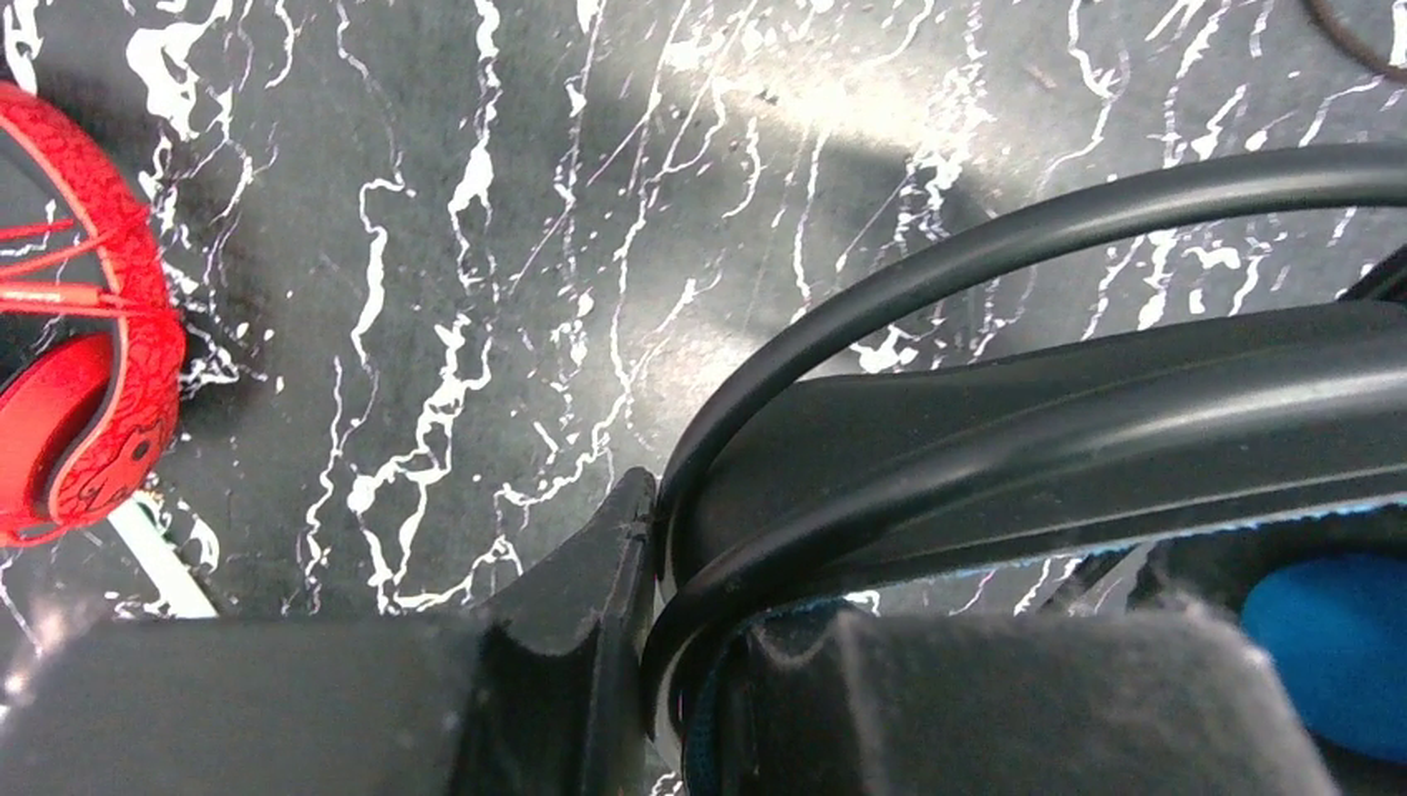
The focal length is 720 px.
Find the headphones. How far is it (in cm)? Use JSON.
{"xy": [90, 398], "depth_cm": 27.0}
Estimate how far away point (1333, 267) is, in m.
0.312
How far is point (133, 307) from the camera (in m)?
0.270
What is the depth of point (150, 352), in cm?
28.0
